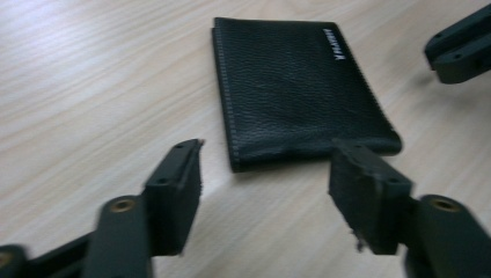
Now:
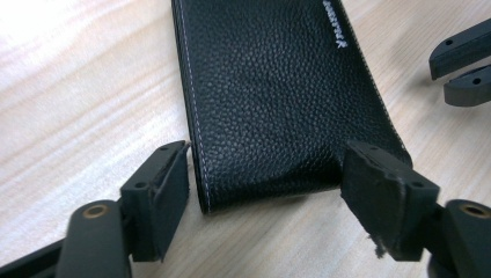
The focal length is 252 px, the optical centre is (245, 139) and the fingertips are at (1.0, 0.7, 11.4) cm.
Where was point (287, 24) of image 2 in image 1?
[296, 45]
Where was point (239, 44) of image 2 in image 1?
[259, 58]
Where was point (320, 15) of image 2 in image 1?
[321, 38]
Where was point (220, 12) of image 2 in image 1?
[246, 38]
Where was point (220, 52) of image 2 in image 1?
[246, 63]
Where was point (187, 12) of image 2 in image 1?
[222, 38]
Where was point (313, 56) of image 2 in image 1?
[316, 65]
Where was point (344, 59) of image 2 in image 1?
[342, 67]
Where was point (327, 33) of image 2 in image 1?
[327, 49]
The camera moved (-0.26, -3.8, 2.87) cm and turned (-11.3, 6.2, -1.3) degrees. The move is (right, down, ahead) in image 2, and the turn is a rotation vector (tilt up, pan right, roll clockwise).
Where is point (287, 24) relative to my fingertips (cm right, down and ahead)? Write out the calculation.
Same point in image 1: (296, 45)
Lens distortion: small
Corrected for the turn = (296, 45) rotated by (11.3, -6.2, 1.3) degrees = (275, -14)
Shift in y = -14 - 24 = -38 px
Pixels from centre = -14 - 139 = -153 px
Depth = (focal length * move down - pixels from centre * move ahead) / shift = (252 * (-3.8) - (-153) * 2.87) / (-38) = (-957.6 - (-439.11)) / (-38) = -518.49 / (-38) = 13.6 cm
Right of the camera = (x - centre x) * depth / focal length = (287 - 245) * 13.6 / 252 = 2.3 cm
Down from the camera = (y - centre y) * depth / focal length = (24 - 139) * 13.6 / 252 = -6.2 cm
Offset = (right, down, depth) - fingertips = (2.3, -6.2, 13.6) - (1.0, 0.7, 11.4) = (1.3, -6.9, 2.2) cm
Would closing now pinch that exact spot? no
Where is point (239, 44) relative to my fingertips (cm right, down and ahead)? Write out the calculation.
Same point in image 1: (259, 58)
Lens distortion: small
Corrected for the turn = (259, 58) rotated by (11.3, -6.2, 1.3) degrees = (234, -1)
Shift in y = -1 - 44 = -45 px
Pixels from centre = -1 - 139 = -140 px
Depth = (focal length * move down - pixels from centre * move ahead) / shift = (252 * (-3.8) - (-140) * 2.87) / (-45) = (-957.6 - (-401.8)) / (-45) = -555.8 / (-45) = 12.4 cm
Right of the camera = (x - centre x) * depth / focal length = (239 - 245) * 12.4 / 252 = -0.3 cm
Down from the camera = (y - centre y) * depth / focal length = (44 - 139) * 12.4 / 252 = -4.7 cm
Offset = (right, down, depth) - fingertips = (-0.3, -4.7, 12.4) - (1.0, 0.7, 11.4) = (-1.3, -5.4, 1.0) cm
Would closing now pinch that exact spot? no
